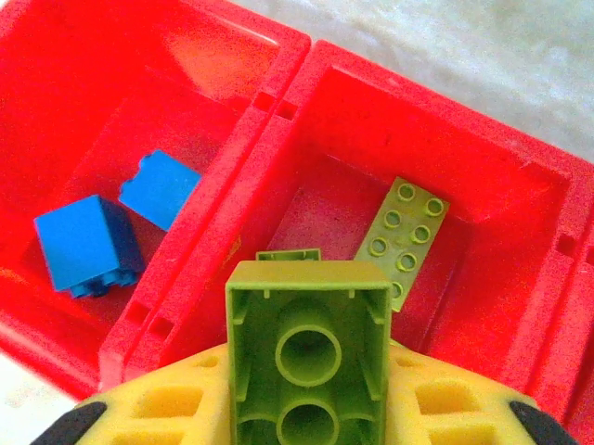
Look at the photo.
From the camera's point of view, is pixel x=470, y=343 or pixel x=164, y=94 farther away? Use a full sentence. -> As for pixel x=164, y=94 and pixel x=470, y=343, the farther away is pixel x=164, y=94.
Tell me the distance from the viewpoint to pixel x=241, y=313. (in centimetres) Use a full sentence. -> Looking through the camera, pixel x=241, y=313 is about 8 centimeters away.
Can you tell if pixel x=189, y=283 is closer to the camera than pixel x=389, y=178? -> yes
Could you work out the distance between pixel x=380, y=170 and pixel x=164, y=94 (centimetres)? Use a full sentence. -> The actual distance between pixel x=380, y=170 and pixel x=164, y=94 is close to 14 centimeters.
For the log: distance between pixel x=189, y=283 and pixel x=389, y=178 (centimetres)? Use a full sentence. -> Taking depth into account, pixel x=189, y=283 and pixel x=389, y=178 are 13 centimeters apart.
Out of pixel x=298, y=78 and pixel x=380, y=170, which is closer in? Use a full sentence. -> Of pixel x=298, y=78 and pixel x=380, y=170, the lower depth value goes to pixel x=298, y=78.
